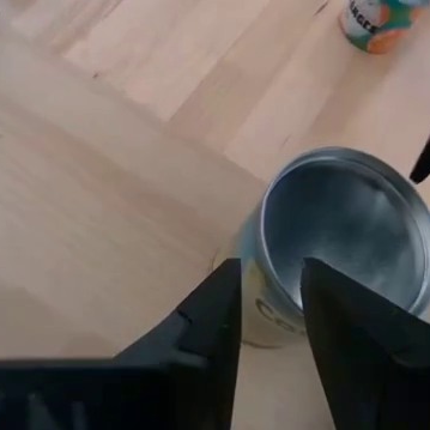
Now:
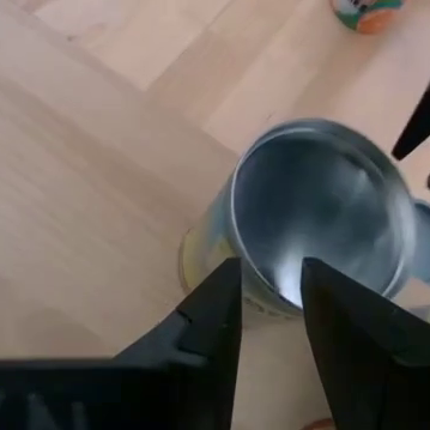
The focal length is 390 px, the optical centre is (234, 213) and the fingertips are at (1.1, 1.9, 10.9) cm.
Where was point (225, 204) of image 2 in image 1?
[255, 231]
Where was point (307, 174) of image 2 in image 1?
[330, 198]
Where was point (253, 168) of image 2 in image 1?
[279, 195]
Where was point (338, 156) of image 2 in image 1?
[359, 180]
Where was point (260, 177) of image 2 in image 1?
[286, 204]
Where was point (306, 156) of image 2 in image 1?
[329, 182]
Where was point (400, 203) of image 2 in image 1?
[421, 222]
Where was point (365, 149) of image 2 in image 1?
[386, 173]
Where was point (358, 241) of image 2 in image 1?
[381, 258]
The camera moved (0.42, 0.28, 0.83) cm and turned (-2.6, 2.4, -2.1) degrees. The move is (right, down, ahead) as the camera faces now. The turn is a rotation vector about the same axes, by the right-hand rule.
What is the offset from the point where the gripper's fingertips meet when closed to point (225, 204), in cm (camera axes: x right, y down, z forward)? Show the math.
In image 1: (255, 231)
Lens distortion: small
With the camera's turn undone = (255, 231) rotated by (2.6, -2.4, 2.1) degrees = (238, 214)
Disparity in x = 238 − 225 = 13 px
Pixels from centre = 238 − 234 = 4 px
Depth = (focal length × move right − pixels from centre × move ahead) ÷ disparity = (390 × 0.42 − 4 × 0.83) ÷ 13 = (163.8 − 3.32) ÷ 13 = 160.48 ÷ 13 = 12.3 cm
Right of the camera = (x − centre x) × depth ÷ focal length = (225 − 234) × 12.3 ÷ 390 = -0.3 cm
Down from the camera = (y − centre y) × depth ÷ focal length = (204 − 213) × 12.3 ÷ 390 = -0.3 cm
From the fingertips = (right, down, depth) − fingertips = (-0.3, -0.3, 12.3) − (1.1, 1.9, 10.9) = (-1.4, -2.2, 1.4) cm
Between the fingers? no
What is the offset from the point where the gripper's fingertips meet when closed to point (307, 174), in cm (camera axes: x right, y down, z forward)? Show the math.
In image 1: (330, 198)
Lens distortion: small
With the camera's turn undone = (330, 198) rotated by (2.6, -2.4, 2.1) degrees = (314, 184)
Disparity in y = 184 − 174 = 10 px
Pixels from centre = 184 − 213 = -29 px
Depth = (focal length × move down − pixels from centre × move ahead) ÷ disparity = (390 × 0.28 − (-29) × 0.83) ÷ 10 = (109.2 − (-24.07)) ÷ 10 = 133.27 ÷ 10 = 13.3 cm
Right of the camera = (x − centre x) × depth ÷ focal length = (307 − 234) × 13.3 ÷ 390 = 2.5 cm
Down from the camera = (y − centre y) × depth ÷ focal length = (174 − 213) × 13.3 ÷ 390 = -1.3 cm
From the fingertips = (right, down, depth) − fingertips = (2.5, -1.3, 13.3) − (1.1, 1.9, 10.9) = (1.4, -3.2, 2.4) cm
Between the fingers? no
